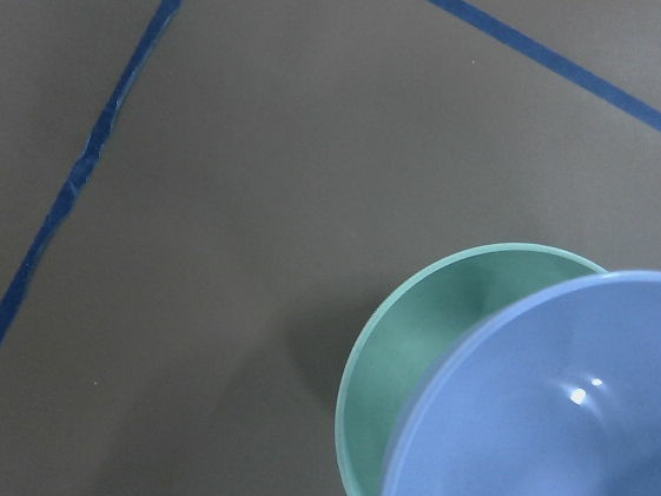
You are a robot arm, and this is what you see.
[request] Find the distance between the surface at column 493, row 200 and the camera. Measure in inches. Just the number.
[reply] 11.6
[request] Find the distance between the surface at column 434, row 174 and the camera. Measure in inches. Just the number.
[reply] 11.5
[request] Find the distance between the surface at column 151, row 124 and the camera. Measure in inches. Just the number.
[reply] 11.0
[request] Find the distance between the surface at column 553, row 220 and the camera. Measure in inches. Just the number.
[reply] 11.7
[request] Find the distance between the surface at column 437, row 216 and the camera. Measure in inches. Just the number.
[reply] 11.5
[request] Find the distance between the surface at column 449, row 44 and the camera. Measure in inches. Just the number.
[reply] 11.5
